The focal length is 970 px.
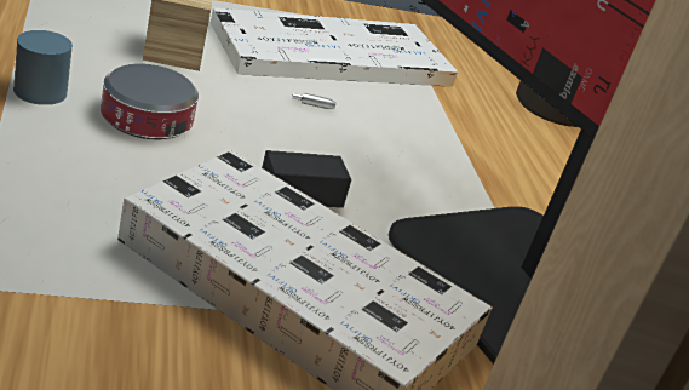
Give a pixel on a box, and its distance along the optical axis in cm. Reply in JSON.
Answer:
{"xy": [306, 282], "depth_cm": 67.0}

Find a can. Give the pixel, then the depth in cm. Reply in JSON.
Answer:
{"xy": [149, 101], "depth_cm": 83.7}

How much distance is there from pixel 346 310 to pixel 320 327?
0.029m

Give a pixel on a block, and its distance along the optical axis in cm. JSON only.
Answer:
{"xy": [178, 24], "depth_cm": 95.8}

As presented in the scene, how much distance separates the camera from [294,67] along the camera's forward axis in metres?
1.019

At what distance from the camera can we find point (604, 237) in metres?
0.333

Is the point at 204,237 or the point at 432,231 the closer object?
the point at 204,237

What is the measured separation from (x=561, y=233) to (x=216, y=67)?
2.104 feet

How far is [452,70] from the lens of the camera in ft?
3.591

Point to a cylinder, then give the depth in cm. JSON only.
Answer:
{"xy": [42, 67], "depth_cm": 83.5}

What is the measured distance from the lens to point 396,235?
803 mm

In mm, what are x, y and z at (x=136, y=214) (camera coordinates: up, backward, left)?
(-14, -698, 151)

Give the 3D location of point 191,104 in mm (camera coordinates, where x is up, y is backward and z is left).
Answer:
(80, -858, 135)

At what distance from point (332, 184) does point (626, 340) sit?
56.0 cm

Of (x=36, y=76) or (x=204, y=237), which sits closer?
(x=204, y=237)

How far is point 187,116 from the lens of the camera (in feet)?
2.816

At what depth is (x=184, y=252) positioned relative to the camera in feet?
2.238

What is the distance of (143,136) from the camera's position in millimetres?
845

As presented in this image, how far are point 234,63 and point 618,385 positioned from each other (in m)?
0.784

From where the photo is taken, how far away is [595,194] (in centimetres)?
37.6
